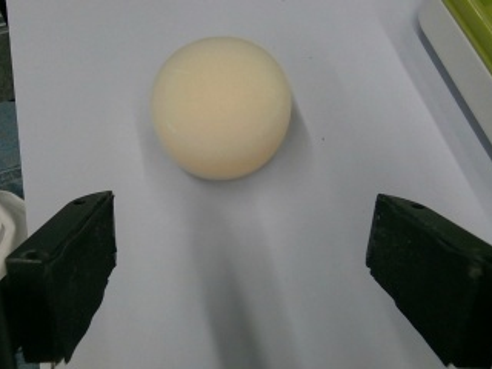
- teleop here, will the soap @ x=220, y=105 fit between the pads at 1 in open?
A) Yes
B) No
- B
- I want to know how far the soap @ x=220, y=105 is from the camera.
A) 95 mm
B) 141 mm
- B
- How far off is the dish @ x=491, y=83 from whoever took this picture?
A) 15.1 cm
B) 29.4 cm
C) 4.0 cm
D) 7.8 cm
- A
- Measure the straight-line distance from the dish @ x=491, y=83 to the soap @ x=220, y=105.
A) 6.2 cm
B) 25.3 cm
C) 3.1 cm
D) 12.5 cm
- D
